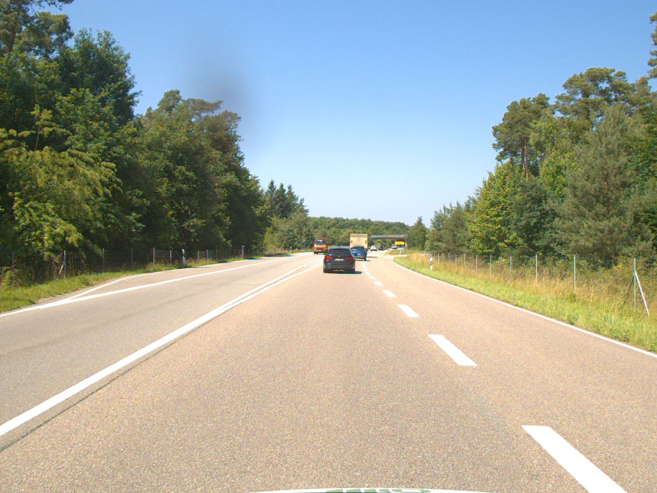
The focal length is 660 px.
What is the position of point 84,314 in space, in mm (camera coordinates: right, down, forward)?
(-5022, 1342, 13789)

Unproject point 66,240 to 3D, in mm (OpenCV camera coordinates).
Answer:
(-11375, -265, 29097)

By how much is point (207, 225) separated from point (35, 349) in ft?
192

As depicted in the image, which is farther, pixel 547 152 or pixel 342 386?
pixel 547 152

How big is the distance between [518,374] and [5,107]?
122 feet

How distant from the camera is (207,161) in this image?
68.1 m

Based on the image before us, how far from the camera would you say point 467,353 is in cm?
965

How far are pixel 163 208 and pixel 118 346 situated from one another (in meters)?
50.0

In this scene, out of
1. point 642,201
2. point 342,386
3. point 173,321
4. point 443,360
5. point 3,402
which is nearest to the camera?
point 3,402

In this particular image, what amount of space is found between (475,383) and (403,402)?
1.38 meters

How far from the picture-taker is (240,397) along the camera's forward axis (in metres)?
6.67

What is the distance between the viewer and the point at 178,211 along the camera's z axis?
64345 millimetres

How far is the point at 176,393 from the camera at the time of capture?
686cm

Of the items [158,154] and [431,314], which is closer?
[431,314]

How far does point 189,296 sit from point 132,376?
11520 mm

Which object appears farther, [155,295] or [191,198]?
[191,198]

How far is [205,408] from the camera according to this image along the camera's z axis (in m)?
6.30

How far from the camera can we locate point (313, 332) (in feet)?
38.3

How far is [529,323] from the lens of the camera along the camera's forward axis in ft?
45.6

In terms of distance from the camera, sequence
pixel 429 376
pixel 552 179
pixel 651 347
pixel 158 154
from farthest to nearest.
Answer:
pixel 158 154 → pixel 552 179 → pixel 651 347 → pixel 429 376

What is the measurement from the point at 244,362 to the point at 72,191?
82.4 ft

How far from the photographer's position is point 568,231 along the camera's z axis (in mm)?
36334

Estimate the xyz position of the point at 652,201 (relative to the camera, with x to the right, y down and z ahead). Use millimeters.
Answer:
(16864, -2224, 34154)
